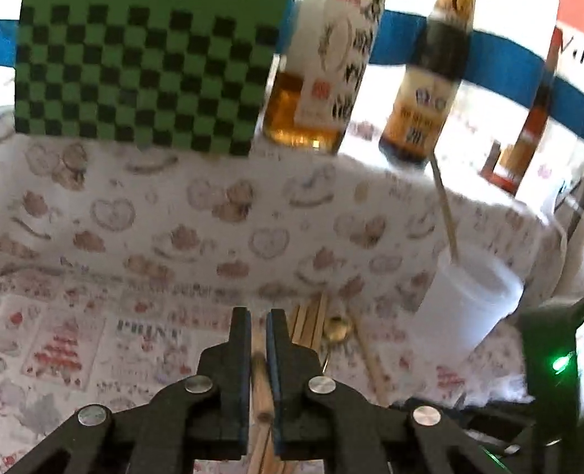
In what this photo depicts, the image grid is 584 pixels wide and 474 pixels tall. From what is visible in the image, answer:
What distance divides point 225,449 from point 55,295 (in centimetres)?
26.7

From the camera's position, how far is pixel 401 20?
0.275 m

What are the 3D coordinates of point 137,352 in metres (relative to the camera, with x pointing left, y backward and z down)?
(0.117, -0.234, 0.091)

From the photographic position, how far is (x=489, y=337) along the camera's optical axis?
0.382 m

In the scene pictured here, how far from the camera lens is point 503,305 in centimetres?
26.5

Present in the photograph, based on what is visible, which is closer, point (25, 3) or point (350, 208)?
point (25, 3)

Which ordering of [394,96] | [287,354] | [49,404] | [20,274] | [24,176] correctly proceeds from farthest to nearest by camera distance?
[394,96]
[20,274]
[24,176]
[49,404]
[287,354]

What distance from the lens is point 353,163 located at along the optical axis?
292 mm

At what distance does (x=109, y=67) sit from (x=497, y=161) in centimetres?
45.2

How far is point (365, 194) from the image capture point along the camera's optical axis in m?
0.297

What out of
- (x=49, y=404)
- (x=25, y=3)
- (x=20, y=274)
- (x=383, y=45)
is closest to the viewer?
(x=25, y=3)

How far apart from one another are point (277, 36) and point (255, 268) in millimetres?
200

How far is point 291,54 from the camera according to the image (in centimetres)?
23.9

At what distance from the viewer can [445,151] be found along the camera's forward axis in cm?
42.9

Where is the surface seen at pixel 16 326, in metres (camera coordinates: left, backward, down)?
(0.220, -0.203, 0.075)

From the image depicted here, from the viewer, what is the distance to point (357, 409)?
0.069m

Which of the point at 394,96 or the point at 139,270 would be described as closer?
the point at 139,270

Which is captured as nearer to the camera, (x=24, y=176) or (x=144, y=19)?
(x=144, y=19)

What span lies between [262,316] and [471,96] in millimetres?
311

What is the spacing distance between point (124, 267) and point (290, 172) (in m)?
0.168

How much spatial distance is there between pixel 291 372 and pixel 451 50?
331mm

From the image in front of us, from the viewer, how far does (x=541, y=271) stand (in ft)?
1.514

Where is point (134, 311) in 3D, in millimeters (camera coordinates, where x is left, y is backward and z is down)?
(135, -267, 66)
